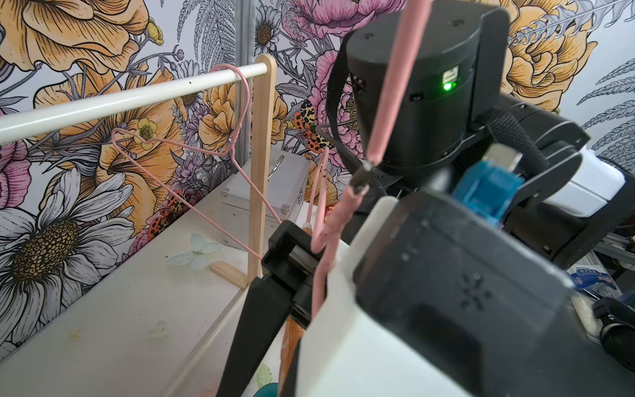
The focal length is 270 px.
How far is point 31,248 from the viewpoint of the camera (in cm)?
43.7

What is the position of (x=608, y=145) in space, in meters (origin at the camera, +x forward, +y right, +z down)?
(0.613, 0.673, -0.113)

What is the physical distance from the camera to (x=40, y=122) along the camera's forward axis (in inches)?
6.31

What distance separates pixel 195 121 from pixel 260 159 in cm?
38.3

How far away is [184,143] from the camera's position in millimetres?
694

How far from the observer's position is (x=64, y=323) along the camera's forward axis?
49.6cm

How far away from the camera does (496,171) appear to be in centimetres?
6.1

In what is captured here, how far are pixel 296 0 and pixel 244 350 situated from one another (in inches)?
30.54

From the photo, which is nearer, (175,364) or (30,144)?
(30,144)

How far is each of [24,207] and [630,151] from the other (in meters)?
1.179

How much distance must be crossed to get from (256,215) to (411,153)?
1.278 feet

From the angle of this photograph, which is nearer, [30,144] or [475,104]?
[475,104]

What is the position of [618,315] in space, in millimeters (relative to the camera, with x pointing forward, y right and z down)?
(699, 798, 290)

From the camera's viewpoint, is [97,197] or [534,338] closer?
[534,338]

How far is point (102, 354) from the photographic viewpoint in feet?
1.544

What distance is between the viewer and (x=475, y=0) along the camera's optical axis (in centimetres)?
56.9

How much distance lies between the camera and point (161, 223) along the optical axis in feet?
2.347

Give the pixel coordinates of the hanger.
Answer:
[393, 93]
